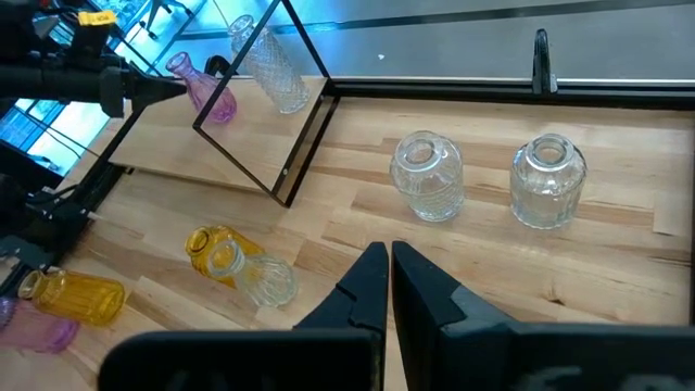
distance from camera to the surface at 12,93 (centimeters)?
The camera is 40.8 cm from the surface at 12,93.
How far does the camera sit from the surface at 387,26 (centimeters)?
Depth: 202.6 cm.
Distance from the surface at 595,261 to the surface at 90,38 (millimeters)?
They're about 608 mm apart.
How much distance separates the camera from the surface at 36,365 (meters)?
Depth: 0.516 m.
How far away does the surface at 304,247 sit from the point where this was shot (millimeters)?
Close to 447 mm.
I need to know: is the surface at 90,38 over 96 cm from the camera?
No
